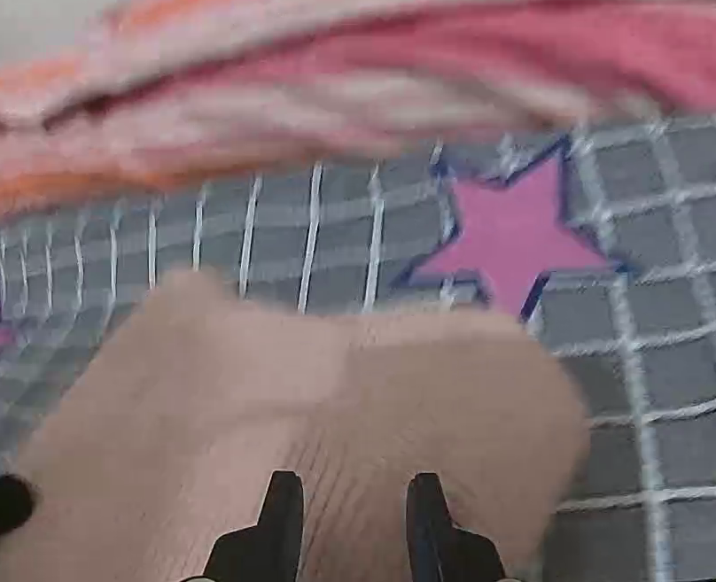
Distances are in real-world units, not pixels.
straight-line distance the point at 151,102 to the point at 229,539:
38.7 cm.
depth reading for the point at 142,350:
24.5 cm.
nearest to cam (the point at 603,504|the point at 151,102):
The point at 603,504.
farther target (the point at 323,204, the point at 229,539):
The point at 323,204.
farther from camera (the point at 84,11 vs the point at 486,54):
The point at 84,11.
